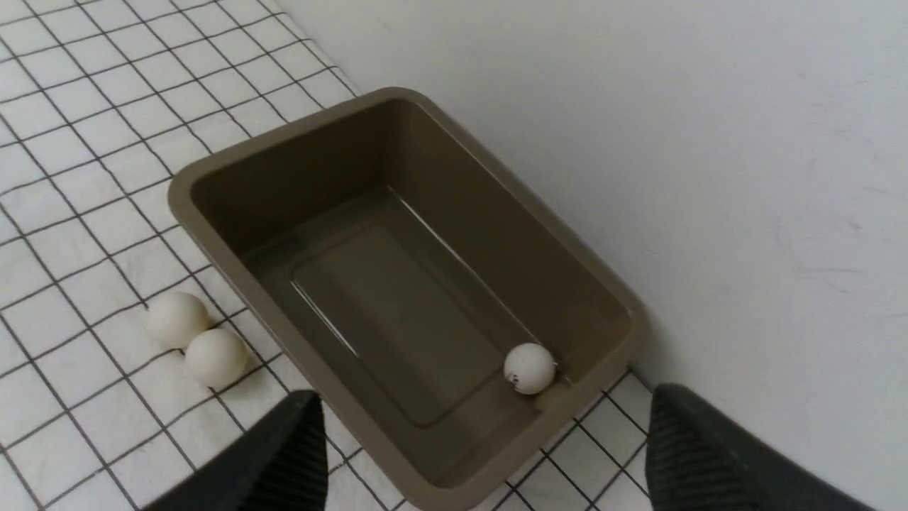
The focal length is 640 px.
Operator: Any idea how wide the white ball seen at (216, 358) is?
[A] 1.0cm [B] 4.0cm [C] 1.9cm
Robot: [B] 4.0cm
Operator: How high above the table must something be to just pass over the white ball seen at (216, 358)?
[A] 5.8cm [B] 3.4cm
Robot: [B] 3.4cm
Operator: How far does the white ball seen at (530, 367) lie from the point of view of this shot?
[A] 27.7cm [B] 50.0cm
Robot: [B] 50.0cm
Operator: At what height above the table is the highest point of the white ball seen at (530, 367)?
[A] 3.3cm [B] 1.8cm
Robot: [A] 3.3cm
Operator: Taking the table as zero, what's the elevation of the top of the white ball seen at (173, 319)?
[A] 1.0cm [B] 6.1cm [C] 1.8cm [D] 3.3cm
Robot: [D] 3.3cm
